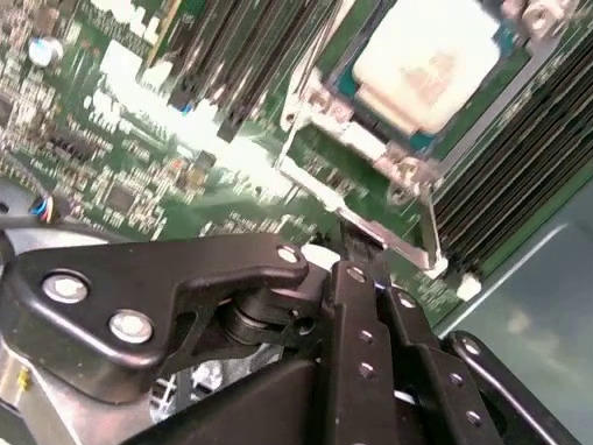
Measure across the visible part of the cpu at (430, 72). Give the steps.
Actual span: about 4.7 cm
Opposite edges: (366, 25), (468, 100)
Apparent span = sqrt((468 - 366)^2 + (100 - 25)^2) = 127 px
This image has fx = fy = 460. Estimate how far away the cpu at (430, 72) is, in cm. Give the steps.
Depth = focal length * actual span / apparent span = 460 * 4.7 / 127 = 17.0 cm
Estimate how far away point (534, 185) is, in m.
0.20
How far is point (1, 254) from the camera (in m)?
0.21
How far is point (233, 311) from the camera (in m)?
0.11
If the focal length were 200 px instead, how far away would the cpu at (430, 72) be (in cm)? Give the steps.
Depth = focal length * actual span / apparent span = 200 * 4.7 / 127 = 7.4 cm
